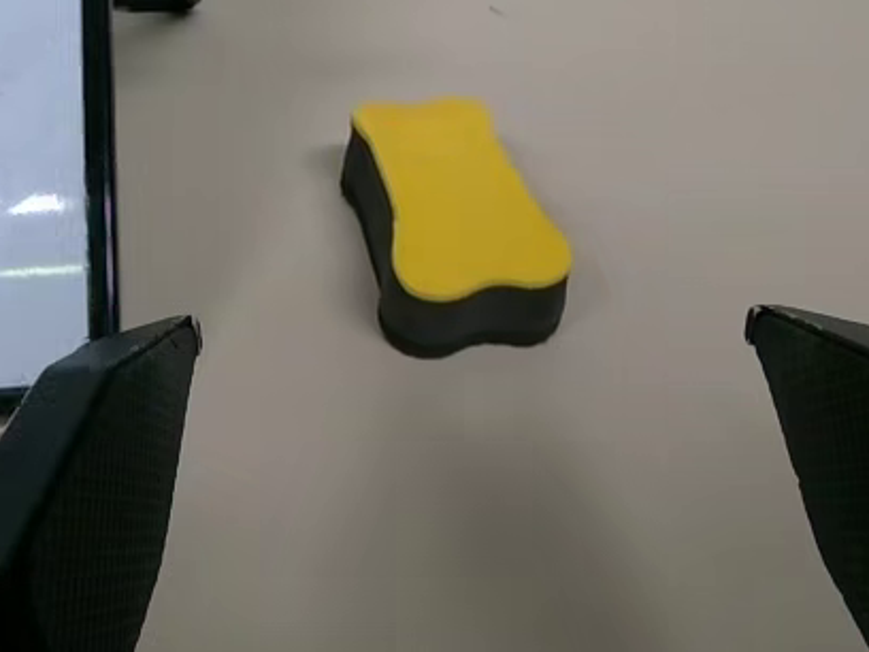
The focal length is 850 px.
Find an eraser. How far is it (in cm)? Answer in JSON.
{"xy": [452, 222], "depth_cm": 17.3}
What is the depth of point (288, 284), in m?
0.19
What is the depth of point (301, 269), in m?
0.19
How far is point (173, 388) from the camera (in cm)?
9.4
